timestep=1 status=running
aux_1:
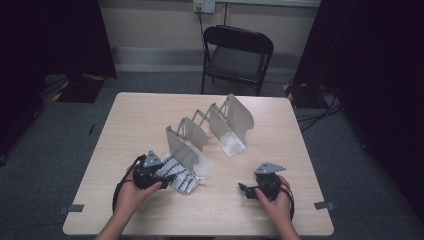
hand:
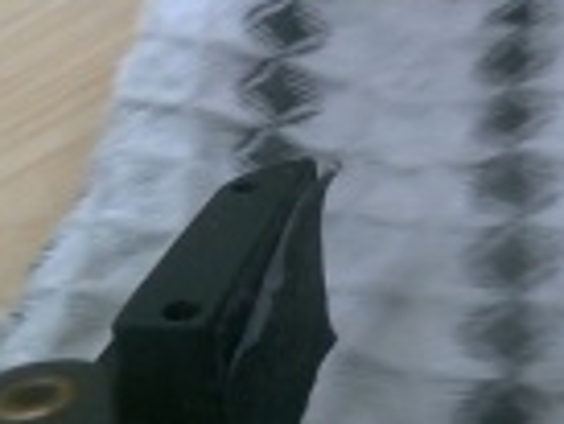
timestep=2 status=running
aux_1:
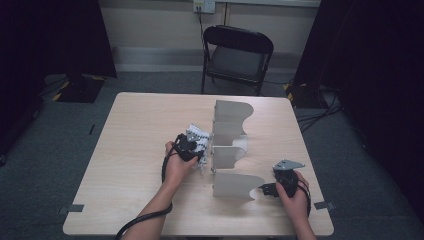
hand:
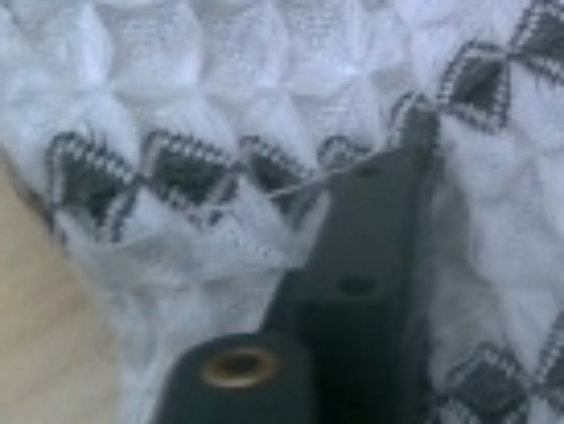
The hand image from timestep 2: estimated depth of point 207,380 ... 7.0 centimetres
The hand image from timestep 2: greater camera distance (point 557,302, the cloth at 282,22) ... The cloth at 282,22
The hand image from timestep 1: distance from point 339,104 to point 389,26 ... 1.8 centimetres
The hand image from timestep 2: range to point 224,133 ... 10.1 centimetres
